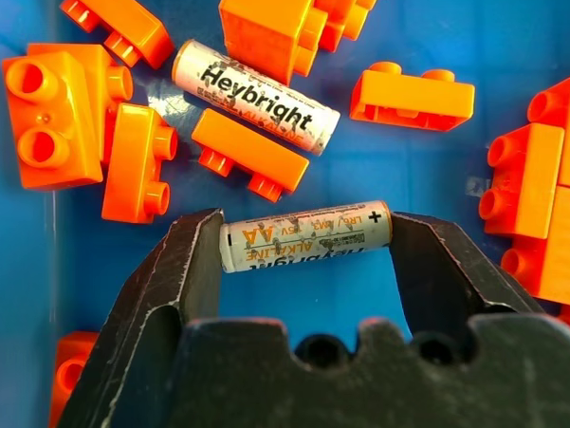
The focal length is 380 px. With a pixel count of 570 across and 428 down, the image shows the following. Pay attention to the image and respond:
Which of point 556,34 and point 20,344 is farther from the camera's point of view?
point 556,34

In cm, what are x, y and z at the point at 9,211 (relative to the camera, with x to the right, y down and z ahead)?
(-6.6, -0.1, 8.8)

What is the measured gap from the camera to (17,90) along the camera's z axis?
0.260ft

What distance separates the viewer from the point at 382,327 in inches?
2.22

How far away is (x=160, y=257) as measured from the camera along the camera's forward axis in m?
0.078

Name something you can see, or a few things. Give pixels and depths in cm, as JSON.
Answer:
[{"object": "AA battery", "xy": [306, 236], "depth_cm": 10.8}]

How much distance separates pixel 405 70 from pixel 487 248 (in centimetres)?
5.8

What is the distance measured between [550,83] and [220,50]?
4.01 inches

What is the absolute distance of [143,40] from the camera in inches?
3.76

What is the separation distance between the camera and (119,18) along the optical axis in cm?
9.4

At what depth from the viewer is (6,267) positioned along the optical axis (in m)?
0.086

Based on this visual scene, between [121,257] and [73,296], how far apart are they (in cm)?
1.7

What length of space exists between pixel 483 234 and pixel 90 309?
115 millimetres

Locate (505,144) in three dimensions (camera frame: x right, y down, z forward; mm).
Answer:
(61, -19, 103)

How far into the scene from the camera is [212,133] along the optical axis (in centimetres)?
9.7

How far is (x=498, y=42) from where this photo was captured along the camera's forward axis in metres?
0.116

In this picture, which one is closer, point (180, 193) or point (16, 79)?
point (16, 79)
